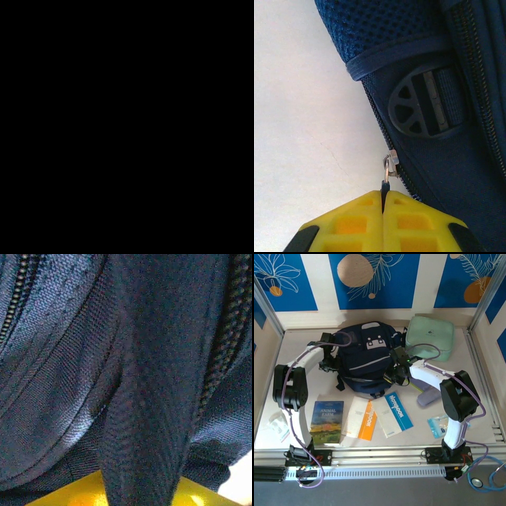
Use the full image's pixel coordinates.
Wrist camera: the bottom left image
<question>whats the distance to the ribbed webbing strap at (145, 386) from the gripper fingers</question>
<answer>0.042 metres</answer>
